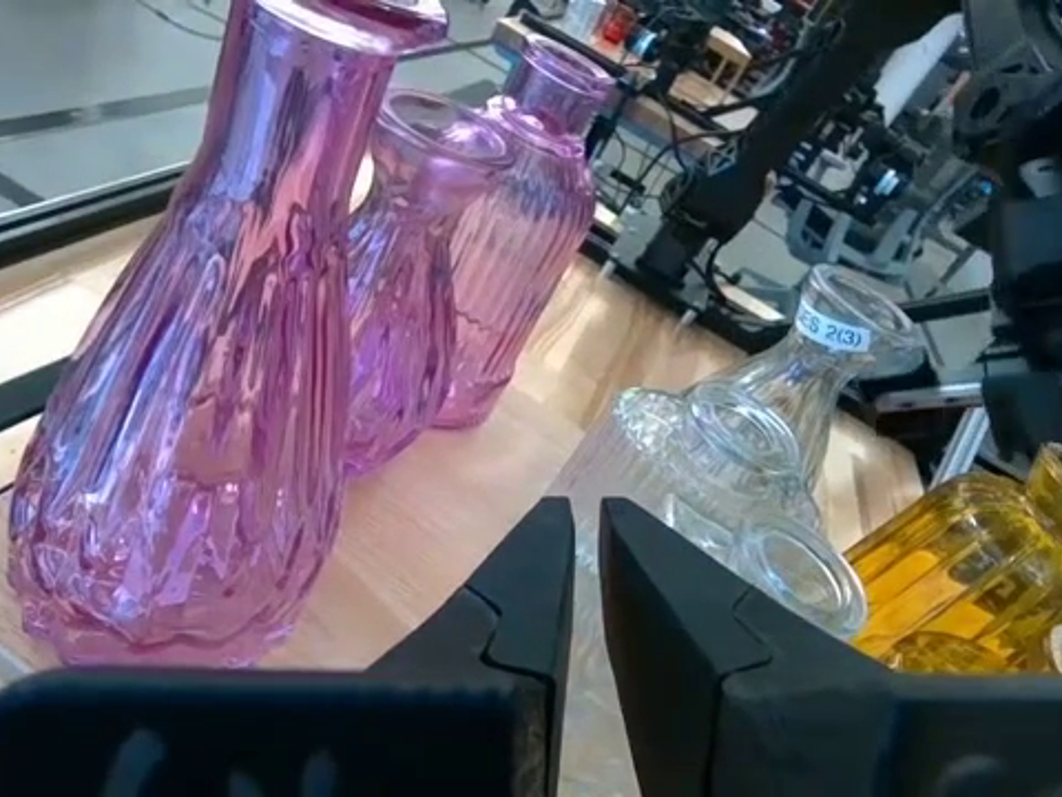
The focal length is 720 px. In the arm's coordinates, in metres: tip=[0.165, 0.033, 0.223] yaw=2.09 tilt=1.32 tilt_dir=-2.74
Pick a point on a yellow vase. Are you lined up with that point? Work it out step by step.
Yellow vase: at (981, 567)
Where the gripper would land if it went straight down: below the image
Gap right in the image ≈ 0.132 m
Gap up in the image ≈ 0.054 m
Image right, in the arm's axes = (cos(yaw), sin(yaw)) = (cos(2.09), sin(2.09)) = (-0.496, 0.868)
Image up, in the arm's axes = (-sin(yaw), cos(yaw)) = (-0.868, -0.496)
Move = gap right × image right + gap up × image up = 0.132 × (-0.496, 0.868) + 0.054 × (-0.868, -0.496) = (-0.112, 0.088) m
Target = tip + move = (0.165, 0.033) + (-0.112, 0.088) = (0.053, 0.121) m
Length of the move = √((-0.112)² + 0.088²) = 0.142 m
Lined up (within 0.02 m)? 0.142 ≥ 0.02, so no
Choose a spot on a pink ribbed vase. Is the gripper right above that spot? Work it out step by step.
Pink ribbed vase: at (436, 145)
Where the gripper would land if it went straight down: below the image
Gap right in the image ≈ -0.041 m
Gap up in the image ≈ 0.099 m
Image right, in the arm's axes = (cos(yaw), sin(yaw)) = (cos(2.09), sin(2.09)) = (-0.496, 0.868)
Image up, in the arm's axes = (-sin(yaw), cos(yaw)) = (-0.868, -0.496)
Move = gap right × image right + gap up × image up = -0.041 × (-0.496, 0.868) + 0.099 × (-0.868, -0.496) = (-0.066, -0.085) m
Target = tip + move = (0.165, 0.033) + (-0.066, -0.085) = (0.099, -0.052) m
Length of the move = √((-0.066)² + (-0.085)²) = 0.108 m
Lined up (within 0.02 m)? 0.108 ≥ 0.02, so no
